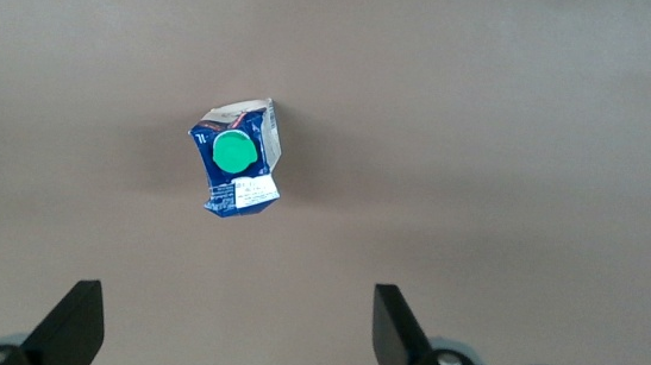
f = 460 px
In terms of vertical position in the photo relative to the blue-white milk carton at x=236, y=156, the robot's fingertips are further down.
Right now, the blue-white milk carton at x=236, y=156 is 20.8 cm from the gripper tips.
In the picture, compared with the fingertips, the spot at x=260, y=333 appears lower.
